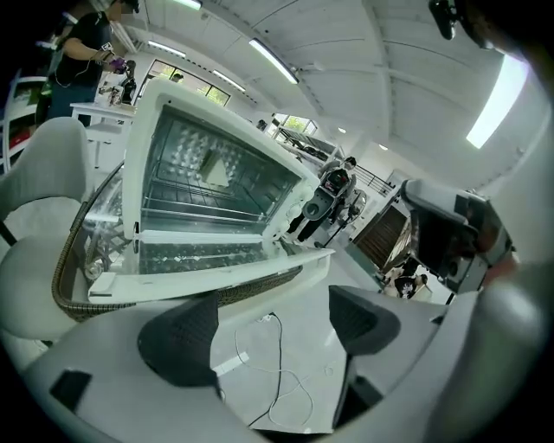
**Question:** How far away does the spot at [195, 141] sit from the point where this was shot in millimeters? Answer in a sentence.
**Answer:** It's roughly 308 millimeters from the lens.

**Question:** Guess how far the spot at [294, 182] is from the lens. Report lengths in millimeters. Tell me briefly.
**Answer:** Around 333 millimeters.

**Question:** Could you estimate how far the spot at [387, 226] is from the camera in millimeters? Tell me briefly.
**Answer:** Estimated at 4267 millimeters.

**Question:** The spot at [245, 227] — depth in millimeters? Tell me briefly.
**Answer:** About 393 millimeters.

**Question:** How far is the spot at [288, 315] from where the picture was taken in millimeters? Answer in a sentence.
**Answer:** The camera is 910 millimeters from the spot at [288, 315].

**Question:** What's the spatial distance between the spot at [387, 226] and the spot at [299, 110] in millimeters? Answer in a sentence.
**Answer:** I'd say 5290 millimeters.

